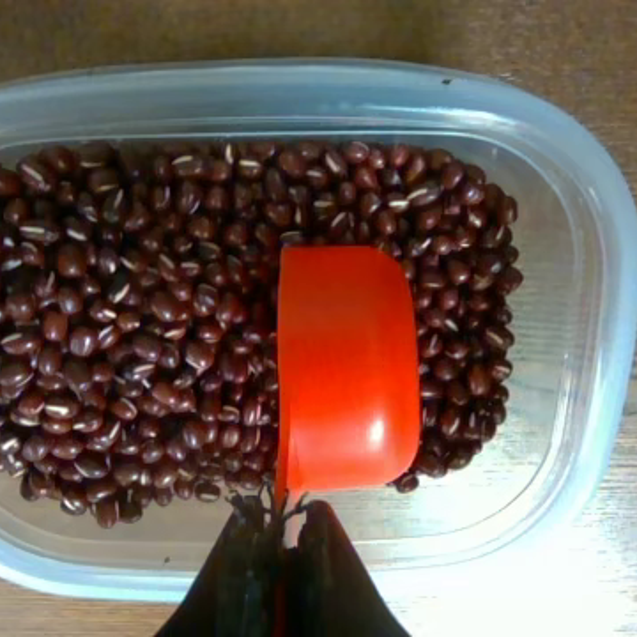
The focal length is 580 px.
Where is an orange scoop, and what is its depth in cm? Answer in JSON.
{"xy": [347, 333], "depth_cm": 11.8}
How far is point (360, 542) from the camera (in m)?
0.22
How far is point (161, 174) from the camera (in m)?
0.13
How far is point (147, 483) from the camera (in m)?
0.15
